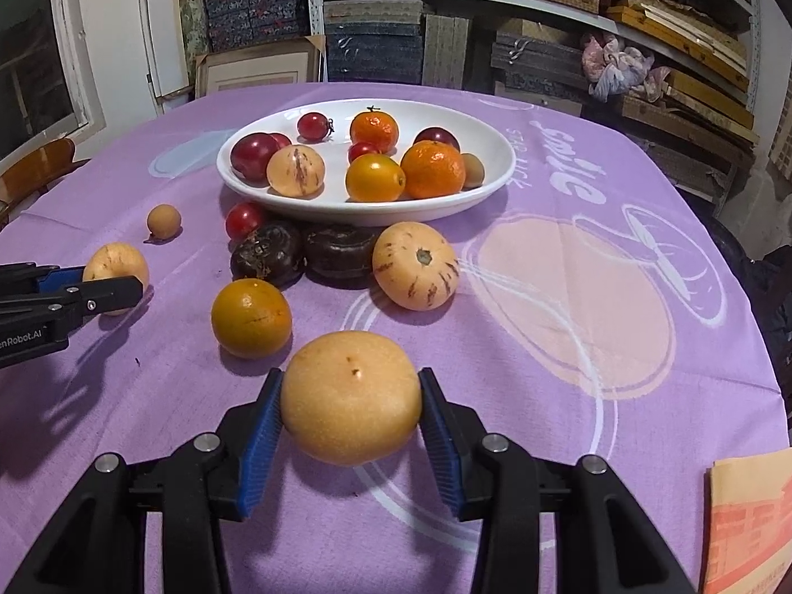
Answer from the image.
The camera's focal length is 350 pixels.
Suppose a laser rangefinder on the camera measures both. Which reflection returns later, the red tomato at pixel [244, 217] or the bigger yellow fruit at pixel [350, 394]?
The red tomato.
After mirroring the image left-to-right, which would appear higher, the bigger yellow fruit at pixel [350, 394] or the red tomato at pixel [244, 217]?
The red tomato.
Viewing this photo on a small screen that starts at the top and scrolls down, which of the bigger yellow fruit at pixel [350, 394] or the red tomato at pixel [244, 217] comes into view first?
The red tomato.
